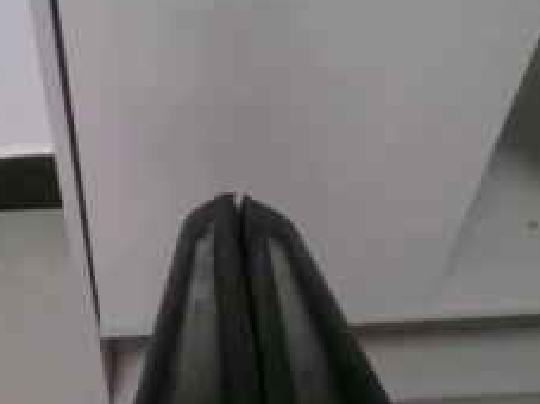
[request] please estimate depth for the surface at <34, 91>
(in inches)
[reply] Its depth is about 25.1 in.
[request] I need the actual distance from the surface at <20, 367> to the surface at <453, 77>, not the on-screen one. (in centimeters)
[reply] That's roughly 41.8 cm.
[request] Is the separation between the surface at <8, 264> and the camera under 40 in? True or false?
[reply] True.
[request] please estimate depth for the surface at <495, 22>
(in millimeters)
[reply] Looks like 367 mm.
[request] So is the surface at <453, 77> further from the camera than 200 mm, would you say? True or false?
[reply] True.
